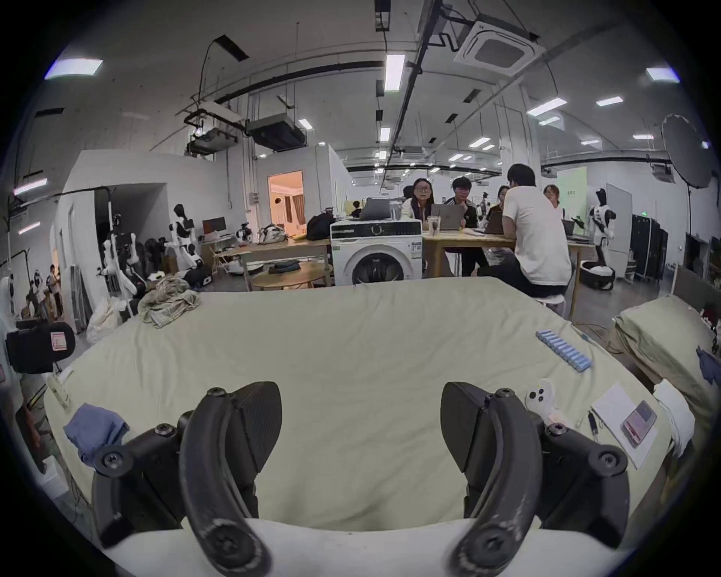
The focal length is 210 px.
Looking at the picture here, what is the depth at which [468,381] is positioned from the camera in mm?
380

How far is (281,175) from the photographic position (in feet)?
18.68

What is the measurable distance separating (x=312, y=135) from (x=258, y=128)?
3739mm

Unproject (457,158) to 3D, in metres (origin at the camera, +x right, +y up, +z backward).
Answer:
(3.739, 5.021, -6.722)

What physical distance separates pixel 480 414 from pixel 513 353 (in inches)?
19.74

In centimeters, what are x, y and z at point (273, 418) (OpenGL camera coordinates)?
(-5.0, -7.4, -10.2)

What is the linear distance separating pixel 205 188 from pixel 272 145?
2.17 meters

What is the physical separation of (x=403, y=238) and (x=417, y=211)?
766 millimetres

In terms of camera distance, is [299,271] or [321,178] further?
[321,178]

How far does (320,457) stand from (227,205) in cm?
680.2

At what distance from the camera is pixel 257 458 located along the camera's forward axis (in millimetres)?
76

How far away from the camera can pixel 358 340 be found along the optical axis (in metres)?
0.56

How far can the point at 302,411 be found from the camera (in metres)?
0.34

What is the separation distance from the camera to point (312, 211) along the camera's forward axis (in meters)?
5.97

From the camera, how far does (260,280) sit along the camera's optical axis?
5.824 feet

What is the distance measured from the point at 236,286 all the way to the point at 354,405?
11.310 ft

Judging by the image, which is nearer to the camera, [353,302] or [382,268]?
[353,302]

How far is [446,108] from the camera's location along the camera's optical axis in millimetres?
5708

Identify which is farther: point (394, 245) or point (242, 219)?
point (242, 219)

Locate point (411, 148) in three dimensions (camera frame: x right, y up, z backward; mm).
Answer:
(2005, 5456, -7044)

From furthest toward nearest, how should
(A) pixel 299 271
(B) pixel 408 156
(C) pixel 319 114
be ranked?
(B) pixel 408 156
(C) pixel 319 114
(A) pixel 299 271

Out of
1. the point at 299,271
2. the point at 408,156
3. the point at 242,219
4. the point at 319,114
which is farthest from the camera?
the point at 408,156

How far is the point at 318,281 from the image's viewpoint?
1730 millimetres
